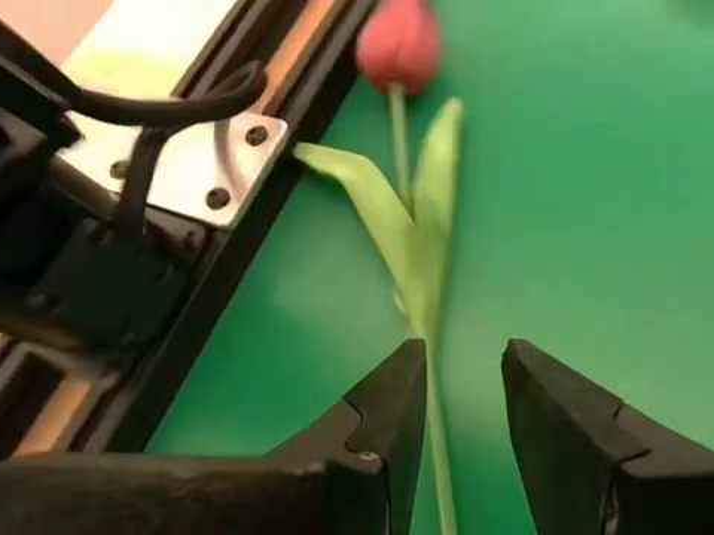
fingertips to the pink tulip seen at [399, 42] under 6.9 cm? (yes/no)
No

